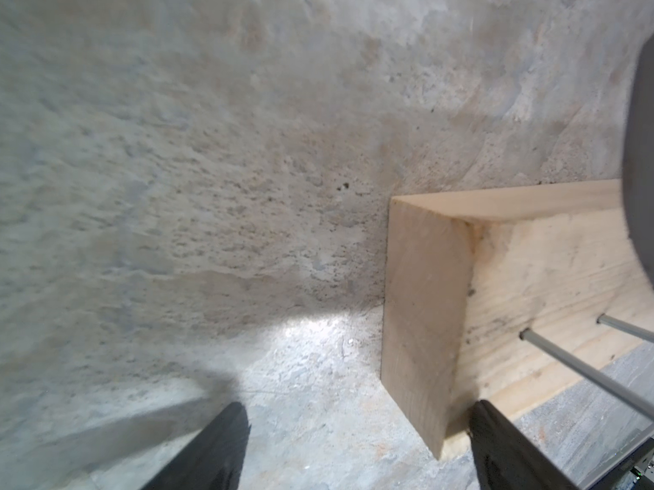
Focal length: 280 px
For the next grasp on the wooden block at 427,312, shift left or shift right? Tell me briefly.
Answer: Right, that's it.
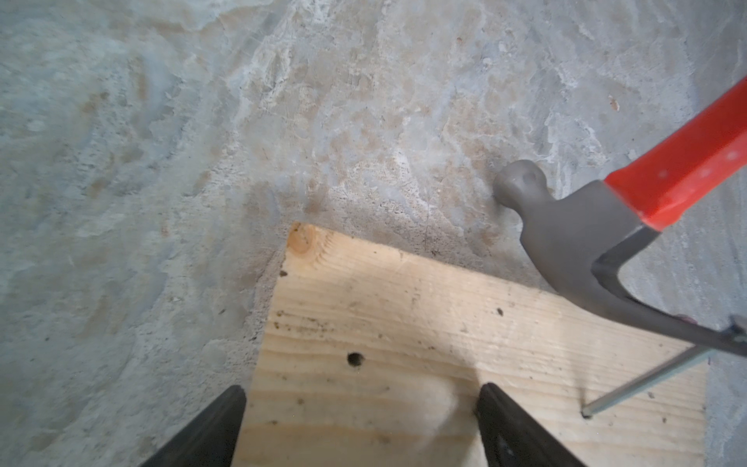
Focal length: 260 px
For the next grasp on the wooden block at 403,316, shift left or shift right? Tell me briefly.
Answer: Right, that's it.
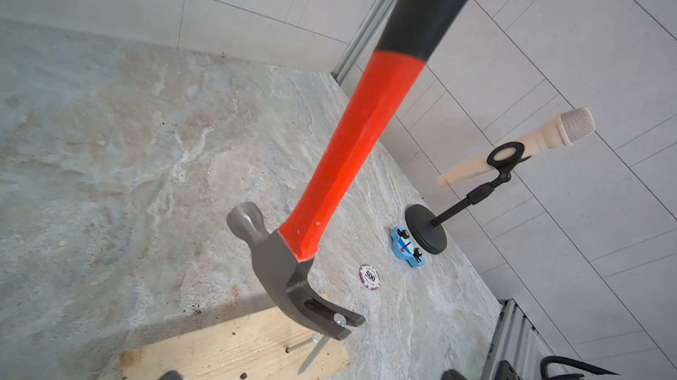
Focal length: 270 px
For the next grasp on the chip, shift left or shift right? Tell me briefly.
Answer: Right, that's it.
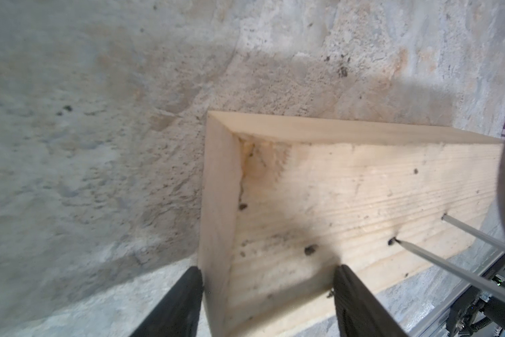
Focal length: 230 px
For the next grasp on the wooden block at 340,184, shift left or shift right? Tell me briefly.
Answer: Right, that's it.
